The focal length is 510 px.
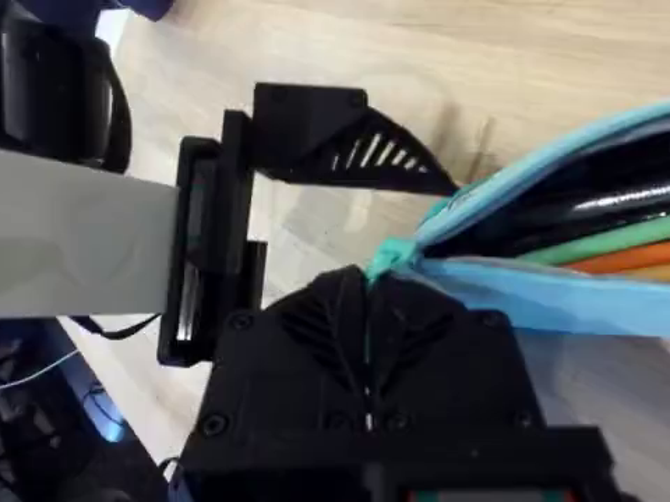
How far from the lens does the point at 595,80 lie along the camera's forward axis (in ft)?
0.934

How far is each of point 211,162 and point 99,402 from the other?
105.4 cm

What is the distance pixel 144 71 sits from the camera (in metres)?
0.644

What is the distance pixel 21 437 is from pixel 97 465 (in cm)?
57.2

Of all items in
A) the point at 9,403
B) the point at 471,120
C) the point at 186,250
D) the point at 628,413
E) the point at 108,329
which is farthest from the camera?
the point at 9,403

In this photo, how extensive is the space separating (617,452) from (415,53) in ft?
0.947

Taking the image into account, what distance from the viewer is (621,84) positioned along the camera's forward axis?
27.5 centimetres

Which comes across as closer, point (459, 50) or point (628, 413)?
point (628, 413)

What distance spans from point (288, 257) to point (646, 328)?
281mm

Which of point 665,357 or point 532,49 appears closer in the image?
point 665,357

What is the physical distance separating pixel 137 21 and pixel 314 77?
369mm

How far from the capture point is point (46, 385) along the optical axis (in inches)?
103.31

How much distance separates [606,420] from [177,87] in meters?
0.533

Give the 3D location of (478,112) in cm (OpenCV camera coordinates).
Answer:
(9.5, -9.2, 33.2)

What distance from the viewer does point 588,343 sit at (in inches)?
10.57

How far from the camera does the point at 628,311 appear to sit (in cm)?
21.0

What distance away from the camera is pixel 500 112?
32.1 centimetres

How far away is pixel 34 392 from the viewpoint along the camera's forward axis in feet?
8.833

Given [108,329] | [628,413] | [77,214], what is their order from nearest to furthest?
1. [77,214]
2. [628,413]
3. [108,329]

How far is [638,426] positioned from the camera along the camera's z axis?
0.248 metres

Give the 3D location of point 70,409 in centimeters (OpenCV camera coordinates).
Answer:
(-124.1, 74.6, 248.3)

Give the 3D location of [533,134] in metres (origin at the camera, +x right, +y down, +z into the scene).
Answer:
(0.121, -0.071, 0.304)

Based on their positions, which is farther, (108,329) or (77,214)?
(108,329)
